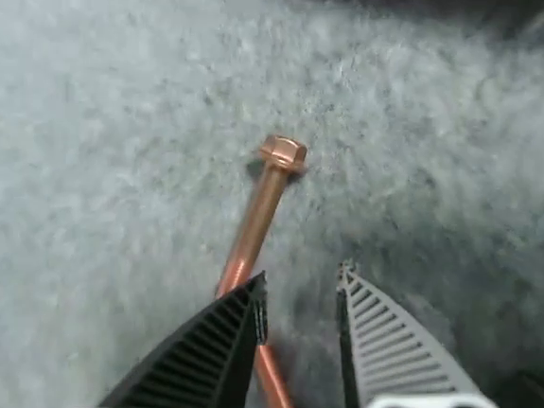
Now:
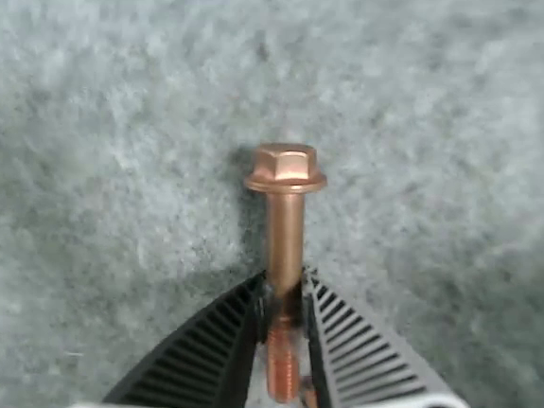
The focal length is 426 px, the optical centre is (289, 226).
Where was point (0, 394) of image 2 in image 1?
[53, 370]
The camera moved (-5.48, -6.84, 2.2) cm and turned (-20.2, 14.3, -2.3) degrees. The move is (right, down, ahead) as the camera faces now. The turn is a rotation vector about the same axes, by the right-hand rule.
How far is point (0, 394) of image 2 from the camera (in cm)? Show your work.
Match in image 1: (53, 370)
Lens distortion: small
With the camera's turn undone = (53, 370) rotated by (20.2, -14.3, 2.3) degrees = (-96, 213)
Disparity in y = 213 - 394 = -181 px
Pixels from centre = 213 - 226 = -13 px
Depth = (focal length * move down - pixels from centre * move ahead) / disparity = (426 * (-6.84) - (-13) * 2.2) / (-181) = (-2913.84 - (-28.6)) / (-181) = -2885.24 / (-181) = 15.9 cm
